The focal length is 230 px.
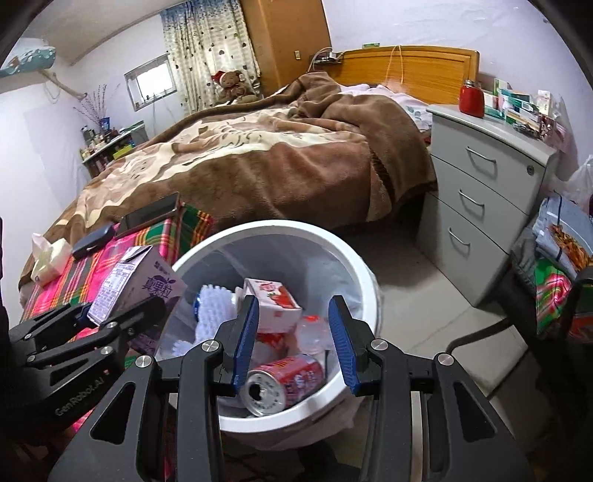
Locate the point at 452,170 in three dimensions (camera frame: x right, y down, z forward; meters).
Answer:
(0.468, -0.220, 0.514)

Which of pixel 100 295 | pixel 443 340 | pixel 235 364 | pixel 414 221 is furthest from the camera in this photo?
pixel 414 221

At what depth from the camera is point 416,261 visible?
0.78 m

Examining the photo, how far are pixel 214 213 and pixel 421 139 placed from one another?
2.071 feet

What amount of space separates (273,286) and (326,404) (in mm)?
165

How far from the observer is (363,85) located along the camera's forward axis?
1.04 metres

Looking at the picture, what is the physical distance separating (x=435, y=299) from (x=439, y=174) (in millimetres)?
410

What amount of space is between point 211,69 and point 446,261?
264.4 cm

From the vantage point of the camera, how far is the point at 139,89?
5.487ft

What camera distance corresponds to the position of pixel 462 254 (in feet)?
1.91

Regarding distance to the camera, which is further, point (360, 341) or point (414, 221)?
point (414, 221)

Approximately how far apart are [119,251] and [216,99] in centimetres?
238.0

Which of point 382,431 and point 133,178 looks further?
point 133,178

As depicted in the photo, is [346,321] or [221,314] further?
[221,314]

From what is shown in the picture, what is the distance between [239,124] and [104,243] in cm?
91.9

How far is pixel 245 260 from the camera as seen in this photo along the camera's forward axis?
30.1 cm

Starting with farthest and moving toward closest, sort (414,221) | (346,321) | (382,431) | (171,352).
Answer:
(414,221)
(171,352)
(346,321)
(382,431)

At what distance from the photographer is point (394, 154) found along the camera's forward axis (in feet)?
1.80

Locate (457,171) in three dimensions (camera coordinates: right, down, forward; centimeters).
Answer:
(47.5, -21.4, 49.5)

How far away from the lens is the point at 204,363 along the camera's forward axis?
0.215ft

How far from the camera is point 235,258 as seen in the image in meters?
0.30

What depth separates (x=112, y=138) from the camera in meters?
1.70

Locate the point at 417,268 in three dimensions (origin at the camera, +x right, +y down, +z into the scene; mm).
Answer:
(475, 81, 760)
